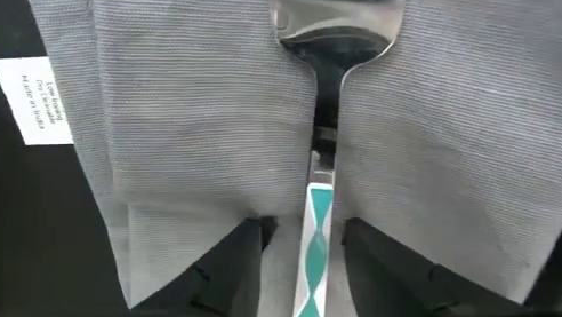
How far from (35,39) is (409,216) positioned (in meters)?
0.112

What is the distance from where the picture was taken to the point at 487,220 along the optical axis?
10.1 cm

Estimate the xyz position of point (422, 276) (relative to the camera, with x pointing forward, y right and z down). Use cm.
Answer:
(7.0, 2.7, 2.2)

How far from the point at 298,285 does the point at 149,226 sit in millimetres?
48

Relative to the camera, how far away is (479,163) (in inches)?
3.79

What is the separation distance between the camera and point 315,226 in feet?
0.330

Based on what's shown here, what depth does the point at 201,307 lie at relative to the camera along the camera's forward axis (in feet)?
0.193

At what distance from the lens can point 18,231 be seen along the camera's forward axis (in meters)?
0.127

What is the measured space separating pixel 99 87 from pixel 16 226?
0.232 ft

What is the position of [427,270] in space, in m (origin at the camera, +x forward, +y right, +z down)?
(0.073, 0.029, 0.022)

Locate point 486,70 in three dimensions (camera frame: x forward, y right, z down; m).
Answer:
(0.087, 0.047, -0.020)

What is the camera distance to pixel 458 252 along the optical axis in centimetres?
10.9

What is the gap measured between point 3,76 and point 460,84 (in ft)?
0.390

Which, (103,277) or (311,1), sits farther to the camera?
(103,277)

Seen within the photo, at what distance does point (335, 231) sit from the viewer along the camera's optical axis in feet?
0.348

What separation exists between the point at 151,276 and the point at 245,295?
0.057m

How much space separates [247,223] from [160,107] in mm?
37

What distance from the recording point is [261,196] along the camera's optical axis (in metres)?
0.103

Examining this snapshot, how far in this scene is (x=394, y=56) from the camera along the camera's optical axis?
8.7 centimetres

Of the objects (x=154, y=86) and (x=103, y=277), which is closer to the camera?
(x=154, y=86)
